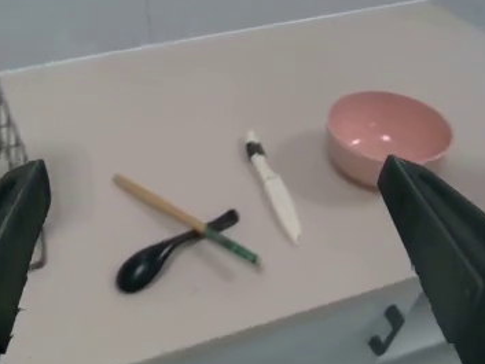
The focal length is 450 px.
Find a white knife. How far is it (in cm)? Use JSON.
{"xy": [272, 182], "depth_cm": 56.3}
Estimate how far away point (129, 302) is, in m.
0.45
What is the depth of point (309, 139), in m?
0.64
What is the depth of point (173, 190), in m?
0.57
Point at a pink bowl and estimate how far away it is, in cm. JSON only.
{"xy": [382, 124], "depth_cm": 60.3}
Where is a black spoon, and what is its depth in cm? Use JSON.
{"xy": [140, 269], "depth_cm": 45.5}
